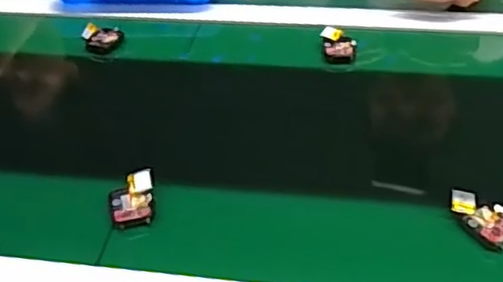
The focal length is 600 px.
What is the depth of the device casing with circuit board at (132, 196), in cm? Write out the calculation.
Edge pixels: (133, 172), (132, 227)
Physical size: about 4.9 cm
Size in the image = sqrt((133 - 132)^2 + (227 - 172)^2) = 55 px
Distance from the camera = focal length * physical size / size in the image = 600 * 4.9 / 55 = 53.5 cm
